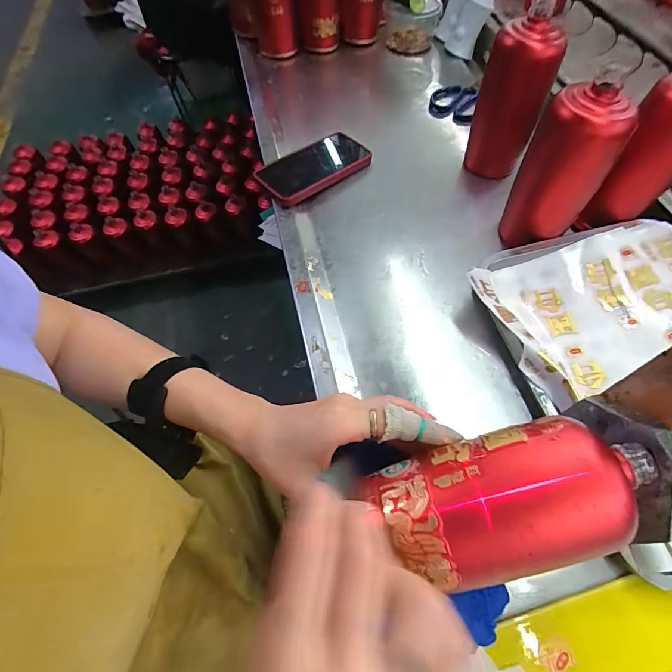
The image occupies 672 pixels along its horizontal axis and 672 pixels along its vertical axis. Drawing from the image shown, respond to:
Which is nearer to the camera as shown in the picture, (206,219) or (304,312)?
(304,312)

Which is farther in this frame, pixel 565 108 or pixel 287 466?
pixel 565 108

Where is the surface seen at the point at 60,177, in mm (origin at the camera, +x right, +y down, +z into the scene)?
(-924, -533, 1339)

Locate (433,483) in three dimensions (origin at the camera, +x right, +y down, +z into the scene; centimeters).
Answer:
(5.9, 8.9, 21.5)

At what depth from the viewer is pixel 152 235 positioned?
123.6 centimetres

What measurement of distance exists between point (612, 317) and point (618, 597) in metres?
0.27

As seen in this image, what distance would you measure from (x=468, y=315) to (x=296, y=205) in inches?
10.94

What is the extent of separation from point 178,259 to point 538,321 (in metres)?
1.16

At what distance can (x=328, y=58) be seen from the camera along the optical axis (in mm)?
794

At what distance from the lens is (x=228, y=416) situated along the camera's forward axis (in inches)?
11.63

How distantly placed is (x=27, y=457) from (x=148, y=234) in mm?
1246

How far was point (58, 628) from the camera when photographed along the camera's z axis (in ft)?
0.47

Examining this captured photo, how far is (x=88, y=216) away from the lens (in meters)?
1.25

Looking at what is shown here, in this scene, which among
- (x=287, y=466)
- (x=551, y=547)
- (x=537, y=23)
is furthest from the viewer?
(x=537, y=23)

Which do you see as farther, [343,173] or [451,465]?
[343,173]

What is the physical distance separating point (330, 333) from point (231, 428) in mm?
164

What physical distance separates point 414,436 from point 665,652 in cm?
24.7

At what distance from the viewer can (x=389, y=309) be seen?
0.43 m

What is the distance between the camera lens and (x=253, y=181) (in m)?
1.22

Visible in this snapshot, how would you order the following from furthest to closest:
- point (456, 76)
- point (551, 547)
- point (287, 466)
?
1. point (456, 76)
2. point (287, 466)
3. point (551, 547)

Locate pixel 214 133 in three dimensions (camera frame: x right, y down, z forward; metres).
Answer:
(-0.430, -0.724, 1.394)

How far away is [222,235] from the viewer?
1.21m

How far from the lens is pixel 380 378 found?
1.262 feet
